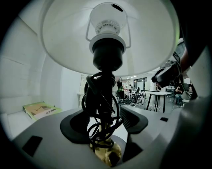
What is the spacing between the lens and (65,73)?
21.48 inches

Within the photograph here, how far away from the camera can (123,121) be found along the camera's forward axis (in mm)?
87

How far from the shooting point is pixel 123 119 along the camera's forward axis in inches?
3.49

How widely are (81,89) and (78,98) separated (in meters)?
0.221

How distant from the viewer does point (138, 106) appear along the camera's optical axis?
214.4 centimetres

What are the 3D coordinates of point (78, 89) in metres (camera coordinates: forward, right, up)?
(0.985, -0.590, -0.120)

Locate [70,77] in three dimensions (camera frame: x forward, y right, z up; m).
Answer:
(0.666, -0.542, 0.092)

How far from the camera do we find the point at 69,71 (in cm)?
63.1

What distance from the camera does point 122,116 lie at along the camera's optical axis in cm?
9.4

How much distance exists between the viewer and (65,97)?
0.562 m

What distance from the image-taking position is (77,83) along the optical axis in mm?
954

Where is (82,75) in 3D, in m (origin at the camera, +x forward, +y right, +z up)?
(1.146, -0.560, 0.211)

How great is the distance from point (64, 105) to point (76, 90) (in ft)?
1.296

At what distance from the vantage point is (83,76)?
115.5 centimetres
